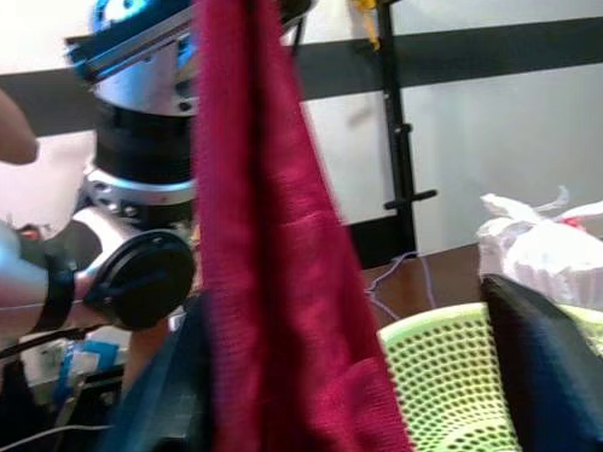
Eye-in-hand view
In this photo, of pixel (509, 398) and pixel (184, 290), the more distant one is pixel (184, 290).
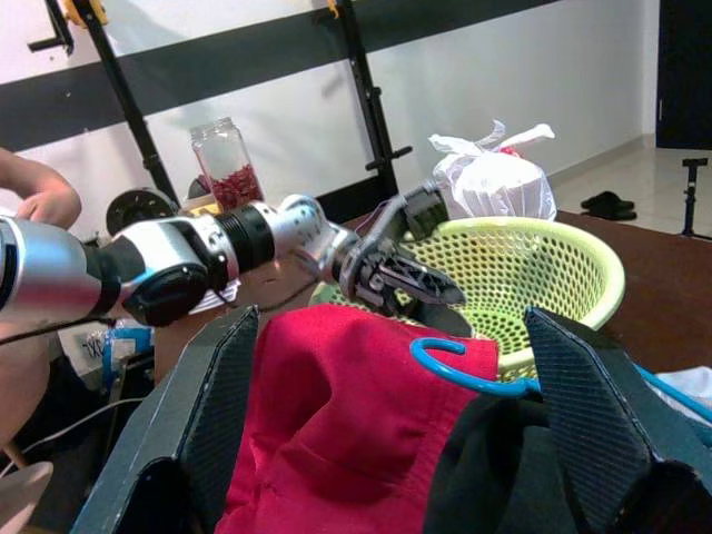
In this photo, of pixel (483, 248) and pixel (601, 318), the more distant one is pixel (483, 248).
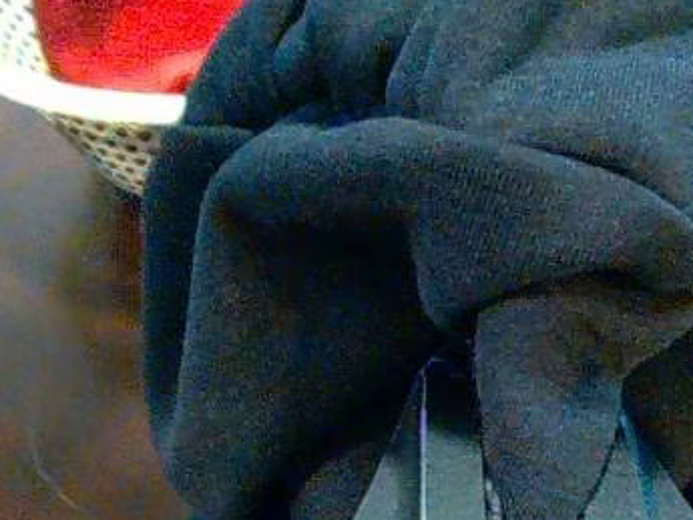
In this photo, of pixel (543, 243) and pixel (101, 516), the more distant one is pixel (101, 516).
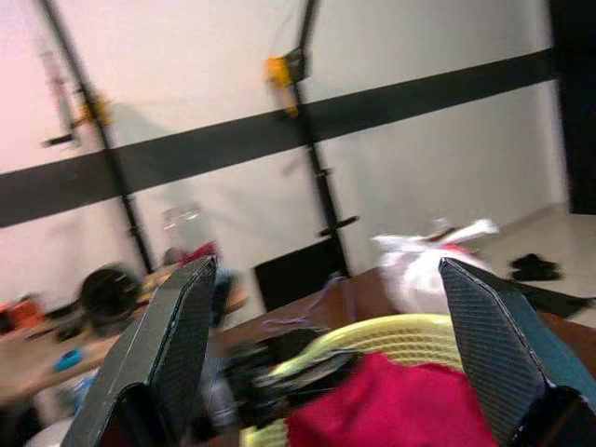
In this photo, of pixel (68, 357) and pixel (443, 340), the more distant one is pixel (68, 357).
